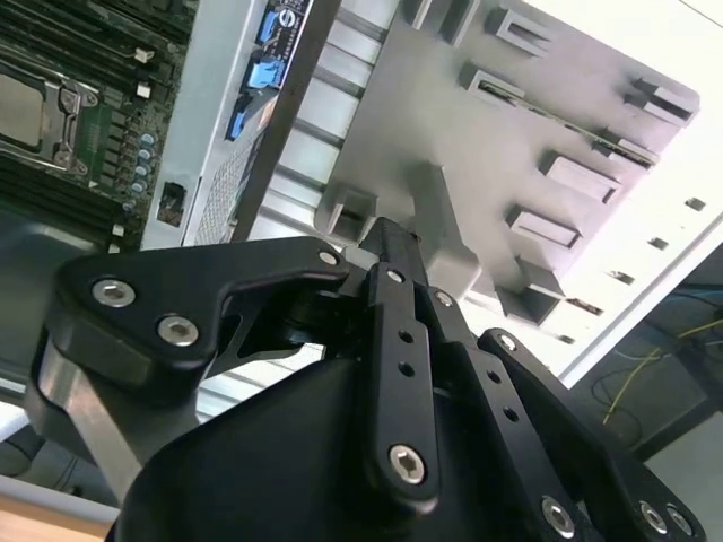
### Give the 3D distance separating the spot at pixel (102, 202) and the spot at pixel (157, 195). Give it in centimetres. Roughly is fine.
21

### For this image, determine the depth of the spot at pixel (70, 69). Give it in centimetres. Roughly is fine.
30

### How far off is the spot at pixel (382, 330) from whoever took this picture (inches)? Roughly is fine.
4

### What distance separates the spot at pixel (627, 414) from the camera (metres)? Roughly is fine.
1.62

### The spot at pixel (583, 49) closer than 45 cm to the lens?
yes

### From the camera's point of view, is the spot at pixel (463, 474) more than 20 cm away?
no

